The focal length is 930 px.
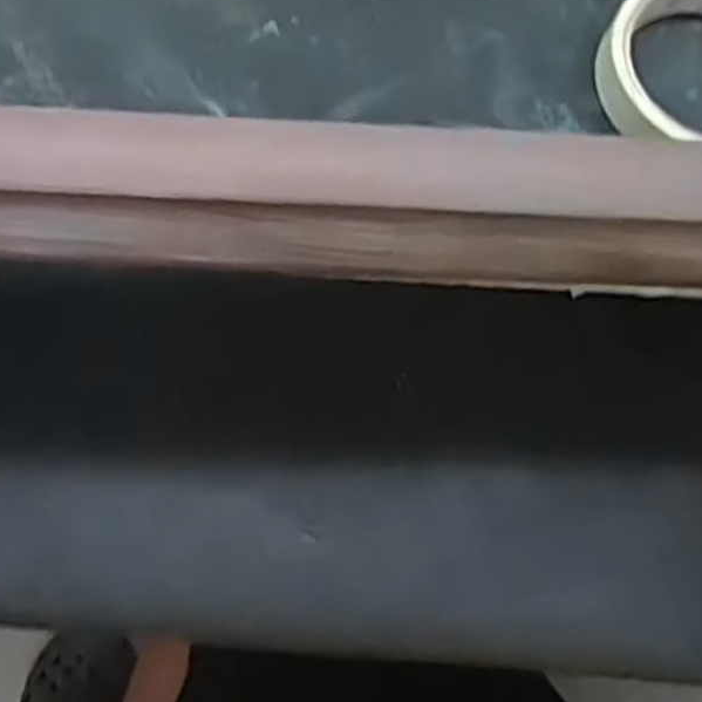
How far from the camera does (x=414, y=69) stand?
1.230 feet

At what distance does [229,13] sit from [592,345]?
0.198 meters

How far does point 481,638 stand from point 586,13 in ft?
0.831

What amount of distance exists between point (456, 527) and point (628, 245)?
0.113m

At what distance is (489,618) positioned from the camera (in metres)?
0.324

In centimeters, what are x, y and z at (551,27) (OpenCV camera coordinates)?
(8.4, -13.6, 38.6)

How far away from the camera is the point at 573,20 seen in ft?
1.276

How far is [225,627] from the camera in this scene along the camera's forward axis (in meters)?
0.311

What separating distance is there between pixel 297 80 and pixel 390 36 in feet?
0.145

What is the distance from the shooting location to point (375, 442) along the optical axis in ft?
1.080

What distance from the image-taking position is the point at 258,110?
0.368 meters

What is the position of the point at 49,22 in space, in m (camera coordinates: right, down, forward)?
(-0.125, -0.136, 0.365)

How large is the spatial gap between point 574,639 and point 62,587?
0.554 ft

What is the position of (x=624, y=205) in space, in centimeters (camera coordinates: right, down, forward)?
(7.7, -4.2, 26.7)

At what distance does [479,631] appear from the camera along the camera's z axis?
1.059ft

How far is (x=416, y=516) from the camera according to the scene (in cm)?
32.8

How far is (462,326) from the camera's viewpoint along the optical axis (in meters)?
0.337

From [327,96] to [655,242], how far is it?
0.494 feet
